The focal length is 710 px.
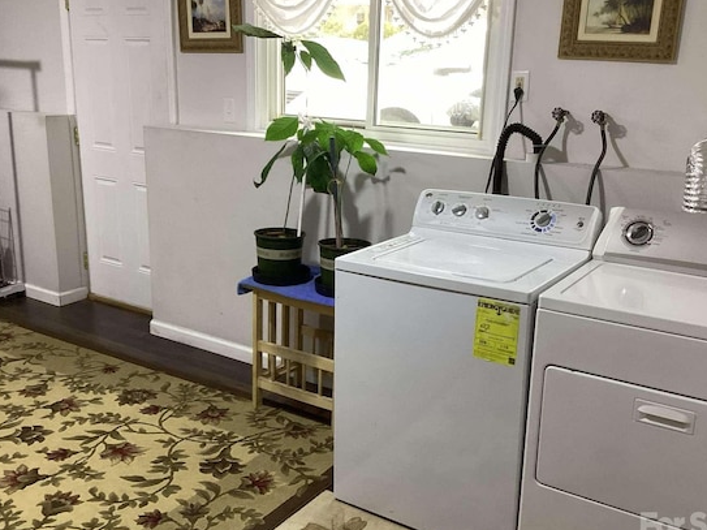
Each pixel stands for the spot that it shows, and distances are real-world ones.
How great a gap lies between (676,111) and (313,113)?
1.57 m

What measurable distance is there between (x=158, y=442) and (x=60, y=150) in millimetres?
2129

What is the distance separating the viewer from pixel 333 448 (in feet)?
8.13

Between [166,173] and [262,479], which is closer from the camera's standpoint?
[262,479]

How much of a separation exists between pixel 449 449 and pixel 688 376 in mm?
710

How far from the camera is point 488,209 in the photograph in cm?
244

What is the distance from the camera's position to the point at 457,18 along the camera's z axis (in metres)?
2.64

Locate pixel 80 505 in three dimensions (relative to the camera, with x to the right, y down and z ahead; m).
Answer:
(-0.89, 0.78, 2.30)

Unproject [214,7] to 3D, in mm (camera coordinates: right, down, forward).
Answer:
(-646, -1195, 3330)

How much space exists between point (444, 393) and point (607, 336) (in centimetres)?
51

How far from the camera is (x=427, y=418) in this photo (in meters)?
2.10

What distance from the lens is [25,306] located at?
4.22 metres

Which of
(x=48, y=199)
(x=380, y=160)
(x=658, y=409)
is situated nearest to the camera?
(x=658, y=409)

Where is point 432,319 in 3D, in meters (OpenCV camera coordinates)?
(0.22, 0.15, 2.01)

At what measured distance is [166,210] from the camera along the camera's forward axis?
3.59 meters

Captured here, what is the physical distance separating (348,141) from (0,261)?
9.56 ft

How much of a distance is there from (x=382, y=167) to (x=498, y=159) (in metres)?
0.52

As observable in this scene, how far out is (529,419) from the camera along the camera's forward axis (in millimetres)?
1924

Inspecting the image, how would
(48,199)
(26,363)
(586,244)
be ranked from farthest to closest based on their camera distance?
(48,199)
(26,363)
(586,244)

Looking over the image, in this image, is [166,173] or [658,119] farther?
[166,173]

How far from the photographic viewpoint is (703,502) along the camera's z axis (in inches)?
67.8

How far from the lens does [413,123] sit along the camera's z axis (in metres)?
3.02

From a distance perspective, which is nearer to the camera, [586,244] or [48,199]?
[586,244]
